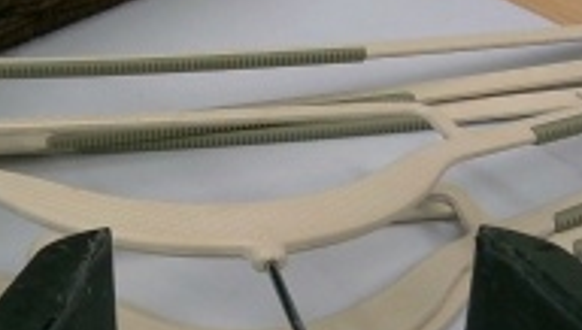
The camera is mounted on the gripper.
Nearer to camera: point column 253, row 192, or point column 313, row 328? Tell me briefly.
Point column 313, row 328 is closer.
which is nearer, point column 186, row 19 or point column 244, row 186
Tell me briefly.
Looks like point column 244, row 186.
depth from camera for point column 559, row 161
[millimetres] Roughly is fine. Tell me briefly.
It's roughly 261mm from the lens.
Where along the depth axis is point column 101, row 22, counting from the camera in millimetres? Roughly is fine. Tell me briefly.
That's 340mm.
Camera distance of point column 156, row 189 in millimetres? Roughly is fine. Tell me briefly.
Roughly 249mm from the viewpoint.
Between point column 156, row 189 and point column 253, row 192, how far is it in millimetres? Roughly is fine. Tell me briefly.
Just about 37mm.
